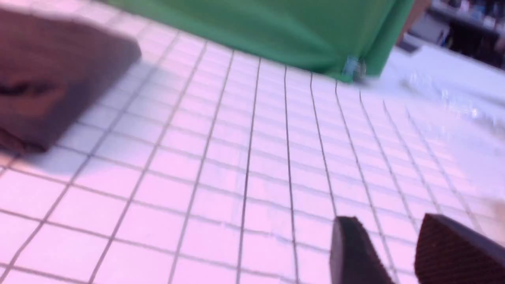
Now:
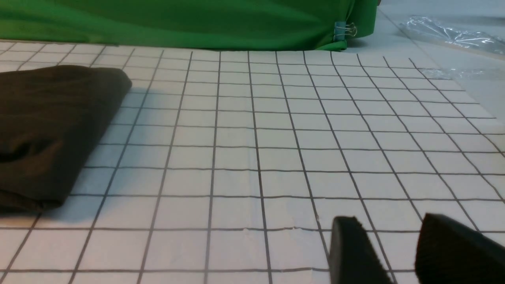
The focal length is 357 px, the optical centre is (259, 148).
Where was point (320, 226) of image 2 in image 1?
[295, 238]
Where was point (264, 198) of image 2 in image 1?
[247, 198]
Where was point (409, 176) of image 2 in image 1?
[385, 213]
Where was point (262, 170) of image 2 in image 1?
[250, 172]
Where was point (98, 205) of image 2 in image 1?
[80, 163]
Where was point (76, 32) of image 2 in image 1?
out of view
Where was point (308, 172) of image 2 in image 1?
[293, 185]
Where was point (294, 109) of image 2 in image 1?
[291, 122]
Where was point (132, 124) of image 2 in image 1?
[133, 94]
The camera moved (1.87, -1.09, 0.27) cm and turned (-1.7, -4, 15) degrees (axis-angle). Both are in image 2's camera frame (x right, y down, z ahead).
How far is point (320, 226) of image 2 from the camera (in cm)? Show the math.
Same point in image 1: (295, 238)
Lens distortion: small
With the camera's turn undone = (295, 238) rotated by (1.7, 4, -15) degrees = (341, 212)
Disparity in x = 341 − 320 = 21 px
Pixels from centre = 341 − 259 = 82 px
Depth = (focal length × move right − pixels from centre × move ahead) / disparity = (357 × 1.87 − 82 × 0.27) / 21 = (667.59 − 22.14) / 21 = 645.45 / 21 = 30.7 cm
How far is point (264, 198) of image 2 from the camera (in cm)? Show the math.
Same point in image 1: (247, 198)
Lens distortion: small
With the camera's turn undone = (247, 198) rotated by (1.7, 4, -15) degrees = (284, 186)
Disparity in x = 284 − 264 = 20 px
Pixels from centre = 284 − 259 = 25 px
Depth = (focal length × move right − pixels from centre × move ahead) / disparity = (357 × 1.87 − 25 × 0.27) / 20 = (667.59 − 6.75) / 20 = 660.84 / 20 = 33.0 cm
